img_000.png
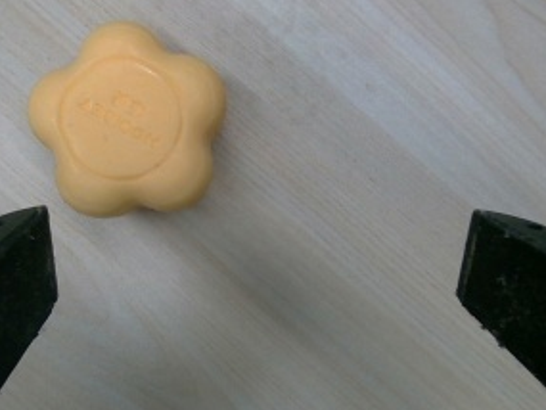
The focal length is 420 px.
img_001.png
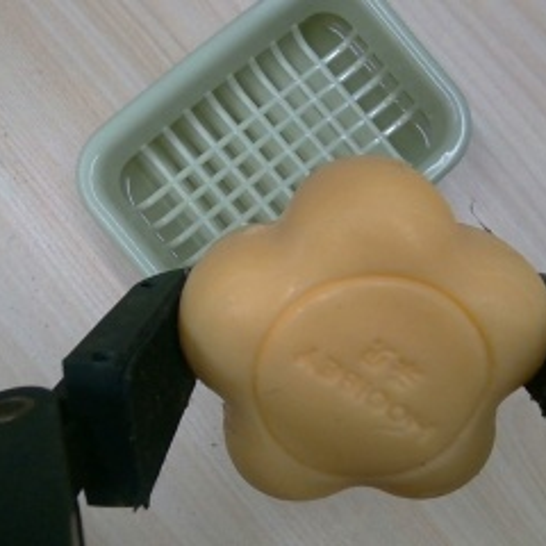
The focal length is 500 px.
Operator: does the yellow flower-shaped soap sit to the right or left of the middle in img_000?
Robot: left
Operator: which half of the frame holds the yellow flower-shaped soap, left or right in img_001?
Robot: right
